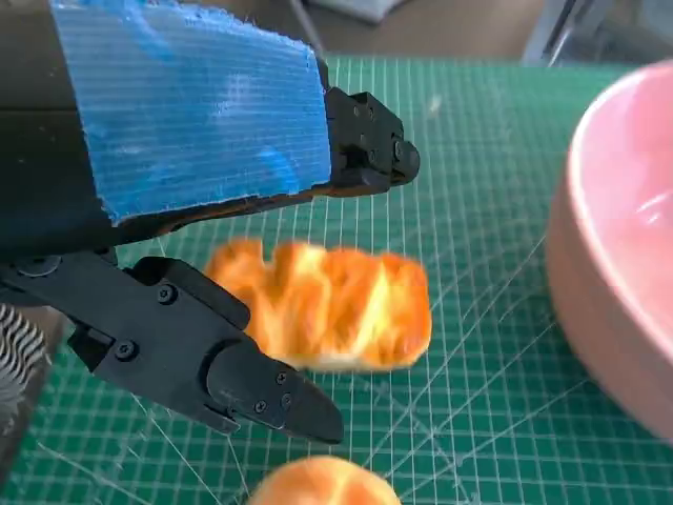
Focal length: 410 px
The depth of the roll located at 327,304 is 18.2 cm.
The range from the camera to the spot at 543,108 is 31.0 cm.
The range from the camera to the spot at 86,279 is 7.5 cm.
